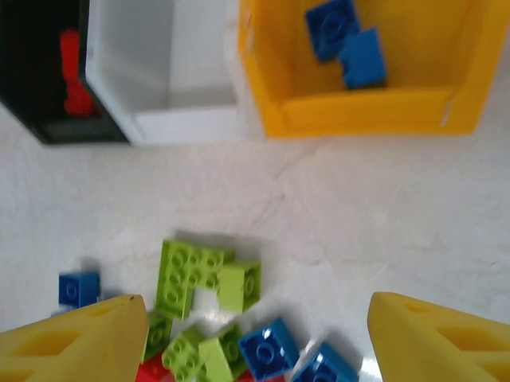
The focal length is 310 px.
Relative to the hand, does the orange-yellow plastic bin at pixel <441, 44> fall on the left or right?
Confirmed: right.
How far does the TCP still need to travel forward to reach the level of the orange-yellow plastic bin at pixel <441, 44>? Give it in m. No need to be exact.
About 0.15 m, forward only.
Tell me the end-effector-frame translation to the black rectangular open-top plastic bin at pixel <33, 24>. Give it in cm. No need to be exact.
Shift 20 cm to the left, 8 cm up and 25 cm forward.
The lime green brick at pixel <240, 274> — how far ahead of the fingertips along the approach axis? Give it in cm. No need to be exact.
I'd say 10 cm.
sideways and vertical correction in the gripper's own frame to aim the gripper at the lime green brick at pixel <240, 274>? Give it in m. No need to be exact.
In the gripper's own frame, pointing the fingers straight at the lime green brick at pixel <240, 274> calls for a shift of 0.01 m to the left and 0.08 m down.
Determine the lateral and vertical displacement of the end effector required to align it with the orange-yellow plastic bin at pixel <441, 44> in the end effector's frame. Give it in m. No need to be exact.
To center the orange-yellow plastic bin at pixel <441, 44> on the tool axis, the gripper moves 0.12 m to the right and 0.07 m up.
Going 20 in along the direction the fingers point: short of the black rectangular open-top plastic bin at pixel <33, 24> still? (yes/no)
no
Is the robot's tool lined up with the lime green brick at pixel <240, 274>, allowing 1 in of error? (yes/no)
no
